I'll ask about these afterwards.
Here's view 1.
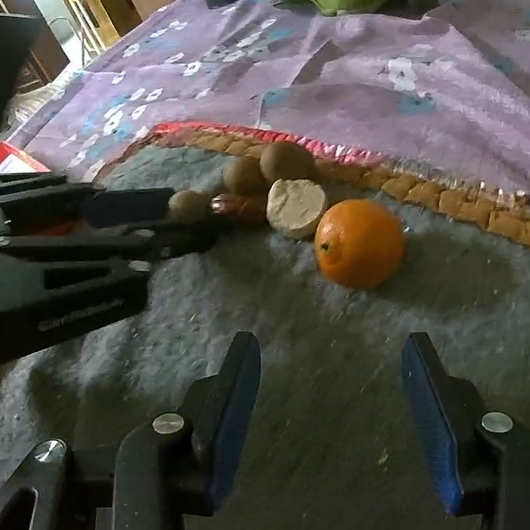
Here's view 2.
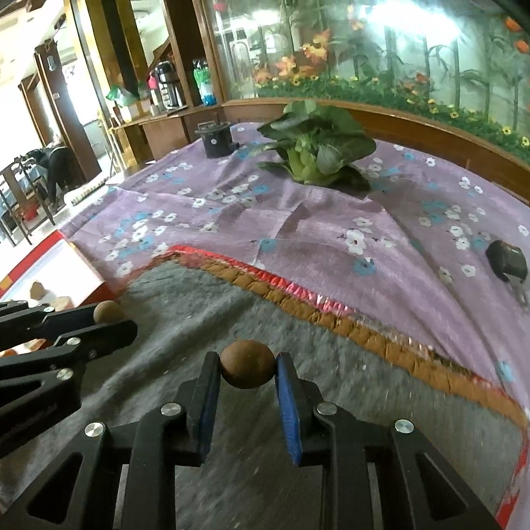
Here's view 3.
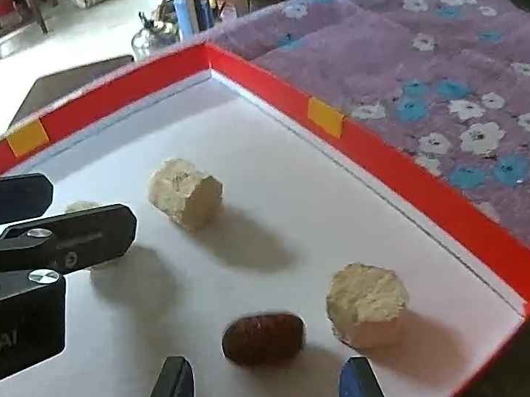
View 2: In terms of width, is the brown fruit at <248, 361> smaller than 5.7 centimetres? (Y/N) Y
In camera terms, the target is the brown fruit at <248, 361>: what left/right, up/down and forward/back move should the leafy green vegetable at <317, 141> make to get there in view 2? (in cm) Left 8.7 centimetres; down 21.3 centimetres; back 14.8 centimetres
